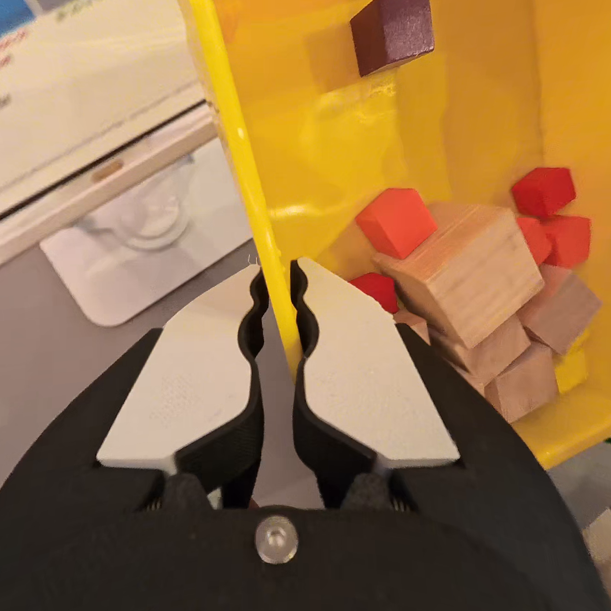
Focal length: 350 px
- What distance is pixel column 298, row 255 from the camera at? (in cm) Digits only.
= 18.6
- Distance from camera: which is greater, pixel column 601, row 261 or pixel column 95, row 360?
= pixel column 95, row 360
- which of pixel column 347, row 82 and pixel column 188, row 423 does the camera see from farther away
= pixel column 347, row 82
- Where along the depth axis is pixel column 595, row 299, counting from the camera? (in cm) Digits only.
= 21.6
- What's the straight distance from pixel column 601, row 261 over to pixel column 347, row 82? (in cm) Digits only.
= 17.6
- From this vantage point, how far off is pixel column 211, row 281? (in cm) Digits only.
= 37.1
